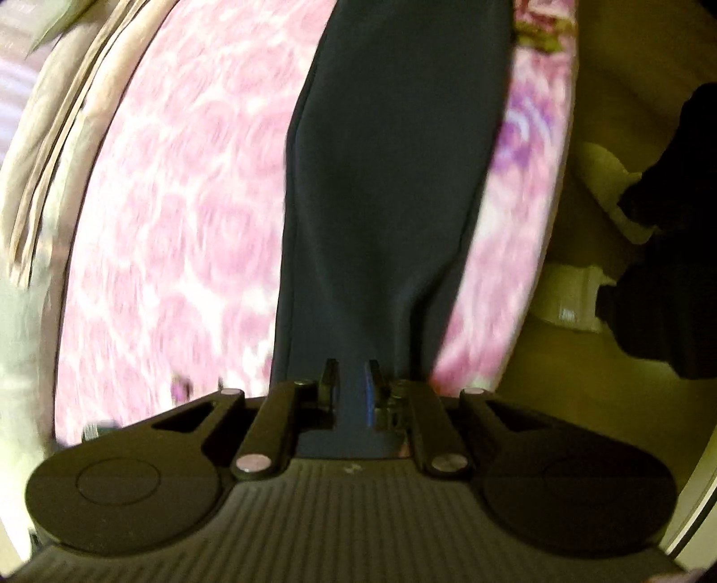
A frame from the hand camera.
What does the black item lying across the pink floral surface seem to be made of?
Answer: It seems to be made of soft fabric.
Camera distance of the spot at pixel (99, 190)? In cm, please. Tell me briefly.
Answer: Depth: 45.1 cm.
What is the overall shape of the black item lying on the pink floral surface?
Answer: It is a long, fairly narrow strip.
How much is the distance from the spot at pixel (207, 75) to the spot at pixel (359, 202)? In cm, please. Tell me briefly.
Answer: Approximately 32.9 cm.
I'd like the distance from the camera to the pink floral bedspread at (179, 215). In cm, please. Tell me briefly.
Answer: It's 34.9 cm away.
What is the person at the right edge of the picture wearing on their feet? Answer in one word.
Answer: Slippers
Let me check the distance from the spot at pixel (431, 161) to the pink floral bedspread at (179, 215). In cm, please. Tell me briefly.
Answer: Looks like 28.9 cm.
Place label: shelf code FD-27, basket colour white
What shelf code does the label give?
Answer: FD-27
